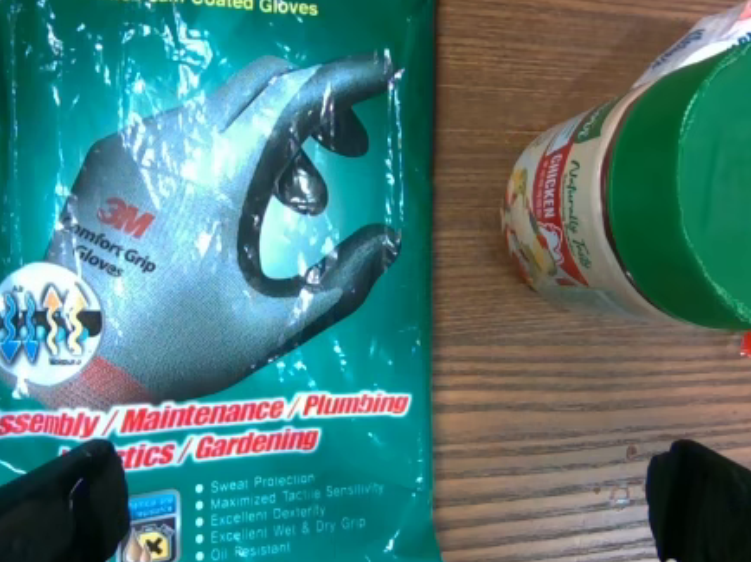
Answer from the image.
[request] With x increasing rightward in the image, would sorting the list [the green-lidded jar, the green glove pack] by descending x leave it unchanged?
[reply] yes
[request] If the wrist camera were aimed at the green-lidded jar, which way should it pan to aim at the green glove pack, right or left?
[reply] left
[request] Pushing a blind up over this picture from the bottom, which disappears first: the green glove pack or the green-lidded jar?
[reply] the green-lidded jar
